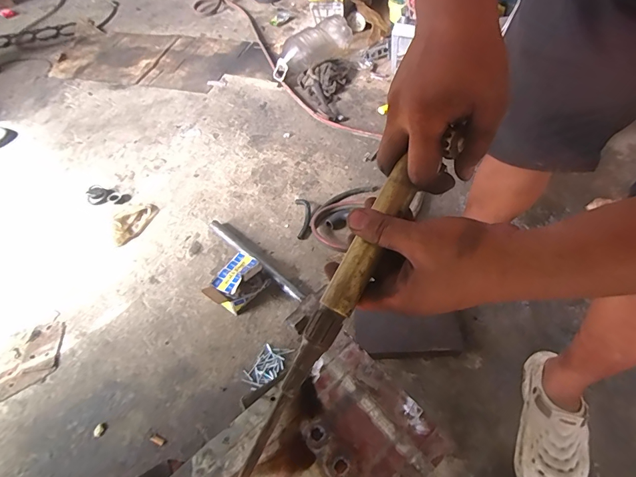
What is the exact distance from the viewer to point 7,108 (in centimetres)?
167.4

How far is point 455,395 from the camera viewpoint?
839 mm

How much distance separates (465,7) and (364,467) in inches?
15.68

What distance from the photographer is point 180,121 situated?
1.561 meters

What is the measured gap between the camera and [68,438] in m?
0.907

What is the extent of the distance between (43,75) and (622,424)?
8.051ft

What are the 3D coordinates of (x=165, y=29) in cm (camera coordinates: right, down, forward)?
(-78.3, -109.4, 205.3)

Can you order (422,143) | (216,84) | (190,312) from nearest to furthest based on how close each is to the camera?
(422,143) < (190,312) < (216,84)

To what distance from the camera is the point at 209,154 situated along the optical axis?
4.695 feet

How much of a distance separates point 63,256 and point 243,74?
1050 millimetres

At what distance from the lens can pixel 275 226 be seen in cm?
120.5

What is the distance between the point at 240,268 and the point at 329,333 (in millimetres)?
757

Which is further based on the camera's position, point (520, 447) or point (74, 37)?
point (74, 37)

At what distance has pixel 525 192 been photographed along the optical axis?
2.320ft

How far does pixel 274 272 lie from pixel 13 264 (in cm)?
78.0

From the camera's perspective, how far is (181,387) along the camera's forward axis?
3.075 ft

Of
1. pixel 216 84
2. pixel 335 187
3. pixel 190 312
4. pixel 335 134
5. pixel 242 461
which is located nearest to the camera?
pixel 242 461

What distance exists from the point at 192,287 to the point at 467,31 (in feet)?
3.251

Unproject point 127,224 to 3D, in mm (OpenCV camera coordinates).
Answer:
(-586, -43, 1239)

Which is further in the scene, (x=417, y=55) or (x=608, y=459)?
(x=608, y=459)

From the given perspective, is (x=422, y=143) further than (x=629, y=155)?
No

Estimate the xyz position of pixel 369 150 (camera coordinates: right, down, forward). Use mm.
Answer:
(193, -318, 1344)

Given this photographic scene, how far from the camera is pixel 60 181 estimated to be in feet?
4.549
